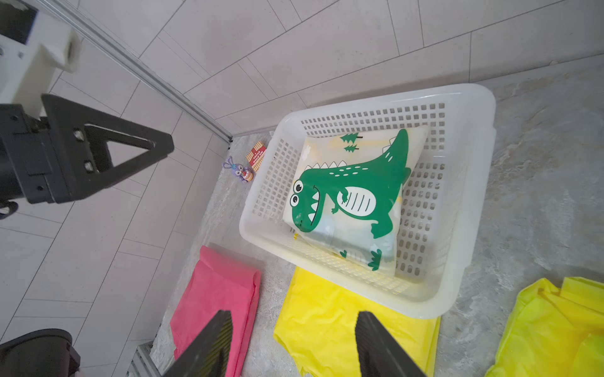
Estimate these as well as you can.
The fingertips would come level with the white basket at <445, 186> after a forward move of 23.7 cm.
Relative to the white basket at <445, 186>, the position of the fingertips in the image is lower.
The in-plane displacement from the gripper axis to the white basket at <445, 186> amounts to 23.0 cm to the right and 4.5 cm down.
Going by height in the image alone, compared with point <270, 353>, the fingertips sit higher.
